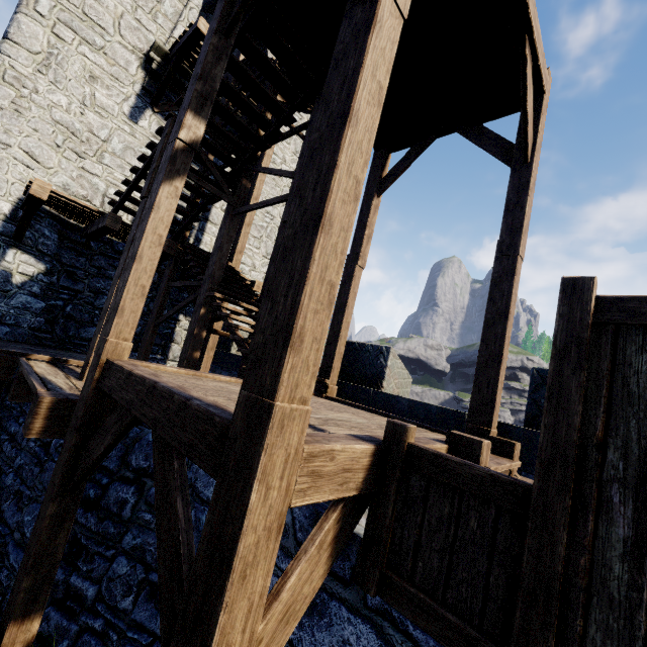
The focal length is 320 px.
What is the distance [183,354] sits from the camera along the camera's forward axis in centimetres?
678

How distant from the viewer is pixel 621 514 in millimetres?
1548

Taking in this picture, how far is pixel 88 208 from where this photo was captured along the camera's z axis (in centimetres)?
760

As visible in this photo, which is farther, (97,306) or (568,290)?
(97,306)

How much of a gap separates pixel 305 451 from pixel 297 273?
3.13 feet

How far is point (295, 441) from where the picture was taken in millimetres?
1677

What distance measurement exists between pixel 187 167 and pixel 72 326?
7250mm

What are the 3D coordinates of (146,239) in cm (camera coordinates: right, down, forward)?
(-209, -100, 382)

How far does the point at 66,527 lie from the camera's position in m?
3.43

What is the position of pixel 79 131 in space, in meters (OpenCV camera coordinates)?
(-6.67, -5.24, 8.84)

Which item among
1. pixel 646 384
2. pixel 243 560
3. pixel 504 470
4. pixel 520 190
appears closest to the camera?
pixel 243 560

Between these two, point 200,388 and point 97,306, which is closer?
point 200,388

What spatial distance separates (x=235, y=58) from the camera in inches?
215

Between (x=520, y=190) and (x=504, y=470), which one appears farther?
(x=520, y=190)

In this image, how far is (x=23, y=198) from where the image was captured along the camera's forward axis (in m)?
7.81

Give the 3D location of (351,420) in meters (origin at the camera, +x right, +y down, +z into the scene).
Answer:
(0.33, 1.13, 3.79)

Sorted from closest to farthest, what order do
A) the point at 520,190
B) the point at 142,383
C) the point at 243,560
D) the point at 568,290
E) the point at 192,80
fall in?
the point at 243,560 < the point at 568,290 < the point at 142,383 < the point at 192,80 < the point at 520,190

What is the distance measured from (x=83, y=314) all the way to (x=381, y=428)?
30.0 ft

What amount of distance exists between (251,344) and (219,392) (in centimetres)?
201

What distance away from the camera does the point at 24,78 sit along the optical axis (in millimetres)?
8047

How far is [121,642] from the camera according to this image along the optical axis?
343cm

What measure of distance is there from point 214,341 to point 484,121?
8329mm

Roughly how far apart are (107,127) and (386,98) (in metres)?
8.32
